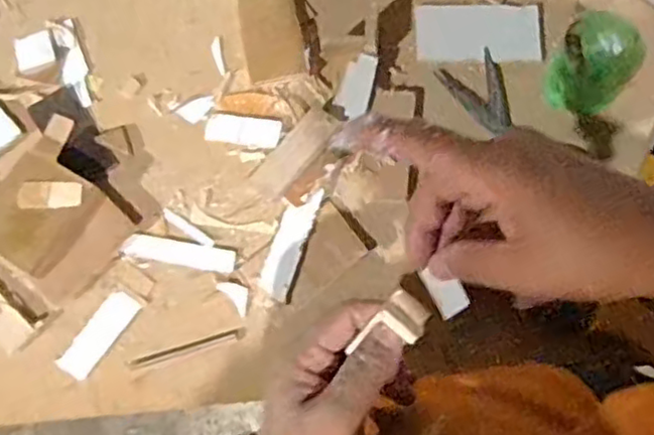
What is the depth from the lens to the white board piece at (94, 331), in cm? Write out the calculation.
Edges: (131, 294), (68, 375)
Actual size across the line of sight ≈ 7.3 cm
Apparent size = sqrt((131 - 68)^2 + (375 - 294)^2) = 103 px
Focal length ≈ 670 px
Depth = focal length * actual size / apparent size = 670 * 7.3 / 103 = 47.5 cm
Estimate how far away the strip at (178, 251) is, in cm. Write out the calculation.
Edges: (123, 245), (236, 264)
Actual size across the line of sight ≈ 8.5 cm
Apparent size = sqrt((236 - 123)^2 + (264 - 245)^2) = 115 px
Depth = focal length * actual size / apparent size = 670 * 8.5 / 115 = 49.5 cm
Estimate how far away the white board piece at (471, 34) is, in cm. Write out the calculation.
Edges: (414, 35), (542, 33)
Actual size across the line of sight ≈ 10.6 cm
Apparent size = sqrt((542 - 414)^2 + (35 - 33)^2) = 128 px
Depth = focal length * actual size / apparent size = 670 * 10.6 / 128 = 55.5 cm
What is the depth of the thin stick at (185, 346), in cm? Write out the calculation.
Edges: (128, 365), (243, 331)
Actual size across the line of sight ≈ 8.5 cm
Apparent size = sqrt((243 - 128)^2 + (365 - 331)^2) = 120 px
Depth = focal length * actual size / apparent size = 670 * 8.5 / 120 = 47.5 cm
